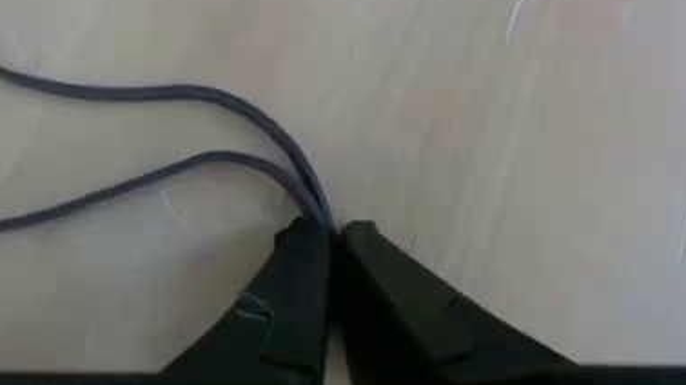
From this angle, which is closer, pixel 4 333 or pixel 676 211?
pixel 4 333

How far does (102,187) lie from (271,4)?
1.90 inches

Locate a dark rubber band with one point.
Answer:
(53, 148)

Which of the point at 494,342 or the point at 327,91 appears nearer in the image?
the point at 494,342

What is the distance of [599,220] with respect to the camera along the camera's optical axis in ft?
0.397

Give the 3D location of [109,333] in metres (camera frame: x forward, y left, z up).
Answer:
(0.101, 0.041, -0.024)

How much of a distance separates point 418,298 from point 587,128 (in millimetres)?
66

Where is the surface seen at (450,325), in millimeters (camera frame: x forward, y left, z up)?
(71, -12, -15)

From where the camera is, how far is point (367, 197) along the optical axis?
11.3 centimetres

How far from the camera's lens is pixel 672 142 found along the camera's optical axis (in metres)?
0.126

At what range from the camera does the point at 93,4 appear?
0.108m

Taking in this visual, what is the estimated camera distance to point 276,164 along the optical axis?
0.363 ft

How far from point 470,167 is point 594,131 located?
2.7 centimetres

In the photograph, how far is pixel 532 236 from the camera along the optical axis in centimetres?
11.8

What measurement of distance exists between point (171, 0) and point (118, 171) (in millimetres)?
35

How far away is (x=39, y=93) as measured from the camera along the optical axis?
104mm

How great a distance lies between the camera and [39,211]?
10.1 cm

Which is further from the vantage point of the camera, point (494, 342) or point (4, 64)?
point (4, 64)
